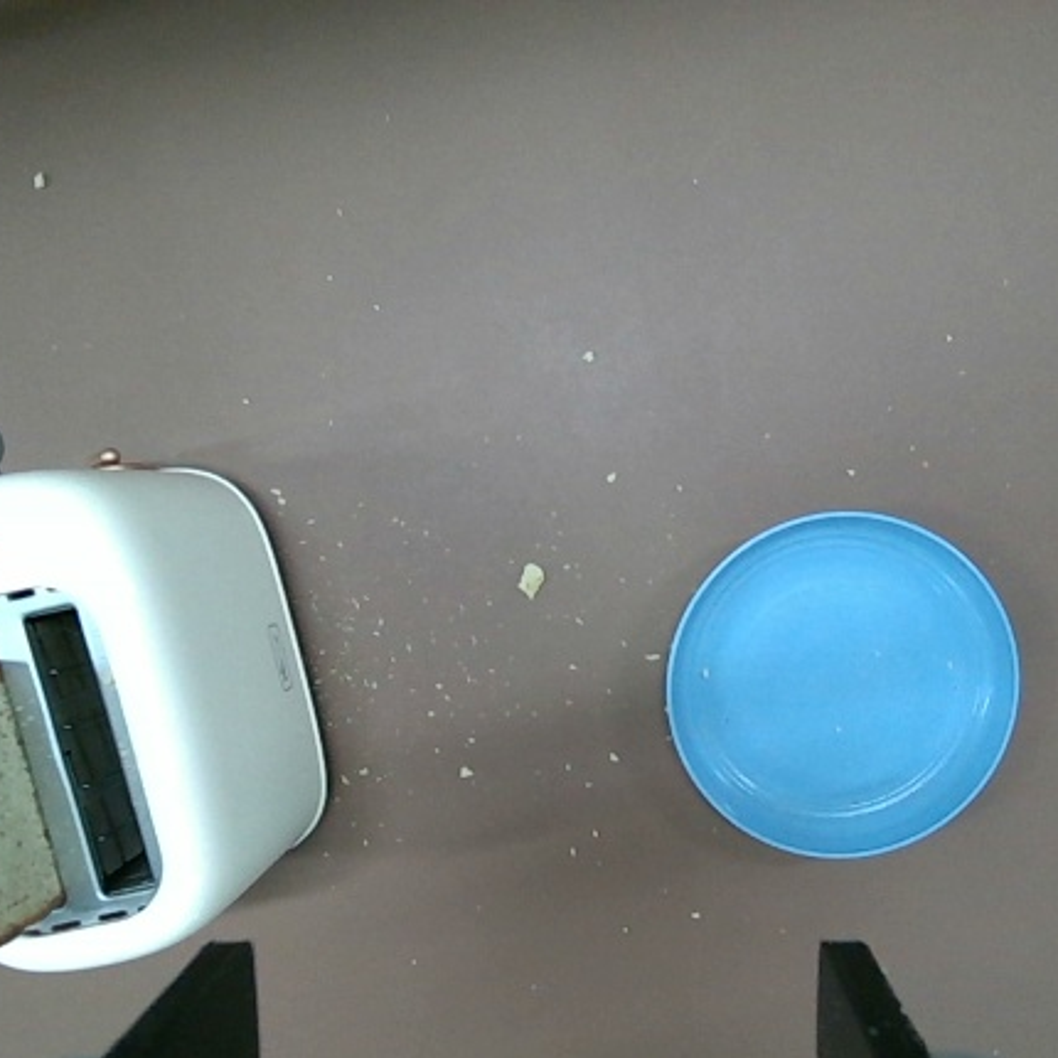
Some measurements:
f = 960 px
Input: Were the photo reflected across its vertical midline, where would the toaster end up, right or left? Return JSON.
Output: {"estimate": "right"}
Input: If the camera pans right, will the toaster drift toward the middle of the frame? Return JSON.
Output: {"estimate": "no"}
Input: If I flick the blue plate at [842, 658] sideways toward whichever left-or-right border of the image is farthest, does it go left or right? Return JSON.
Output: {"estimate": "left"}
